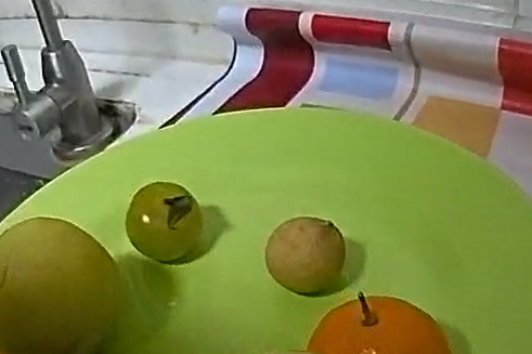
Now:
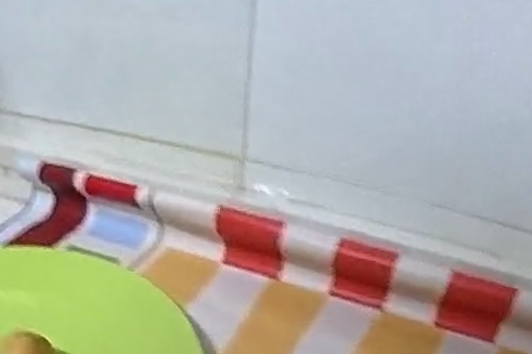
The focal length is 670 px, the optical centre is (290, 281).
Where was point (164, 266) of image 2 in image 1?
[433, 118]
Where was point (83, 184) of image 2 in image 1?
[310, 27]
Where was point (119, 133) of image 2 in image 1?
out of view
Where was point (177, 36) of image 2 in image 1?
out of view
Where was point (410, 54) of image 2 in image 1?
out of view
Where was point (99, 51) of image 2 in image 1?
out of view
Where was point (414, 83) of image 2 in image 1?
out of view
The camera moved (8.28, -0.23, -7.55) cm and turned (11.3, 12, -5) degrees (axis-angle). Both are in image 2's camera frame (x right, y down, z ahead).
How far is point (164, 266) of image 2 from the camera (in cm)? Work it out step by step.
Match in image 1: (433, 118)
Lens distortion: too large to triangulate
Estimated depth ≈ 40.5 cm
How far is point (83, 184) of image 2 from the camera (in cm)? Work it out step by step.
Match in image 1: (310, 27)
Lens distortion: too large to triangulate
Estimated depth ≈ 41.6 cm
